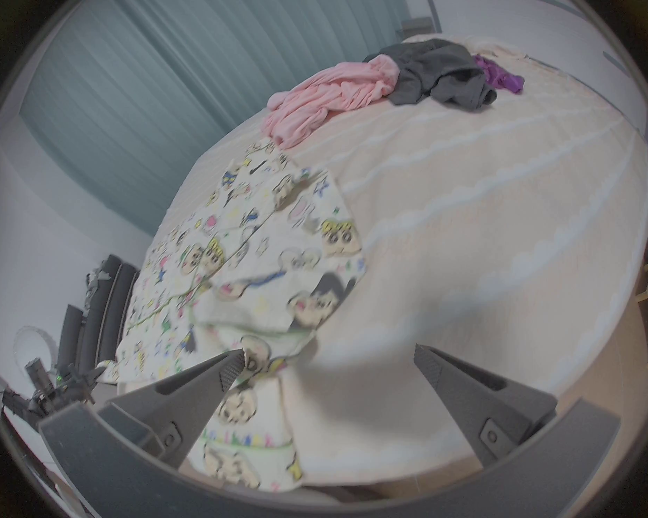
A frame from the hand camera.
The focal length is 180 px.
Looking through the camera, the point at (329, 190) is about 18.1cm away.
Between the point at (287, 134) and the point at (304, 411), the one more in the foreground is the point at (304, 411).
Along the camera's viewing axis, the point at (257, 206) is 22.5cm out.
